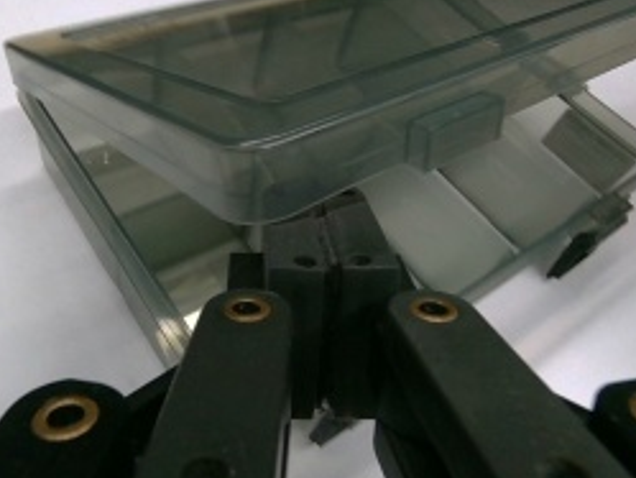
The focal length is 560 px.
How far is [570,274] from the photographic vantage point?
231mm

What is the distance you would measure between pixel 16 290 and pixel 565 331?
19.1cm

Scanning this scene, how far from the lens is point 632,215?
0.26 meters

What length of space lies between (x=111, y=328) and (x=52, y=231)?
42 millimetres

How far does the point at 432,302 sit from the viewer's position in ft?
0.25

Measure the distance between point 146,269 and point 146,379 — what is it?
0.04 meters

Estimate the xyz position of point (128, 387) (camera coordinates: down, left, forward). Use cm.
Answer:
(4.3, 5.5, 15.7)

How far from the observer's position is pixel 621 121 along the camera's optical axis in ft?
0.75

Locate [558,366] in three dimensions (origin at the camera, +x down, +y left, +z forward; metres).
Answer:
(0.045, -0.083, 0.202)

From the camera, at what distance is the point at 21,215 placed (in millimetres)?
179

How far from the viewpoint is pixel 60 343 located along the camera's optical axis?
0.520 ft

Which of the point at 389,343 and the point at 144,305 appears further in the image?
the point at 144,305

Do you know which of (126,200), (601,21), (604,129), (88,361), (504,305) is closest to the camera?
(601,21)

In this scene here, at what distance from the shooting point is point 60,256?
6.87 inches

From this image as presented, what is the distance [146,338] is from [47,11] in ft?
0.56

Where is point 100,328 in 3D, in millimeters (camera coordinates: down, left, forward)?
(27, 66, 165)

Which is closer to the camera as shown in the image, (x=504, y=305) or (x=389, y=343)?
(x=389, y=343)

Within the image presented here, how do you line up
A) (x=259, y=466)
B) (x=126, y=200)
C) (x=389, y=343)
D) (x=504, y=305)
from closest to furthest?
(x=259, y=466)
(x=389, y=343)
(x=126, y=200)
(x=504, y=305)

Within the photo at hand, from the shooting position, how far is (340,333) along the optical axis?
80 millimetres

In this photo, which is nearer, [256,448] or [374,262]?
[256,448]

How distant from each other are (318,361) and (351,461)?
9.4cm

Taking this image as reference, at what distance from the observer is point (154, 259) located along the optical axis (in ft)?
0.58

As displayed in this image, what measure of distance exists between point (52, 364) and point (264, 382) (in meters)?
0.12
